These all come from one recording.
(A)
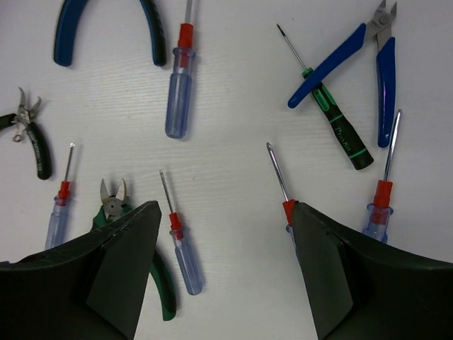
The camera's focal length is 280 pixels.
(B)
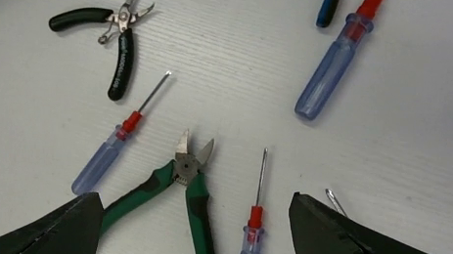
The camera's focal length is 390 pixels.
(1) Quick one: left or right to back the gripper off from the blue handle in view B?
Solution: right
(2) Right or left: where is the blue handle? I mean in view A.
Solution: right
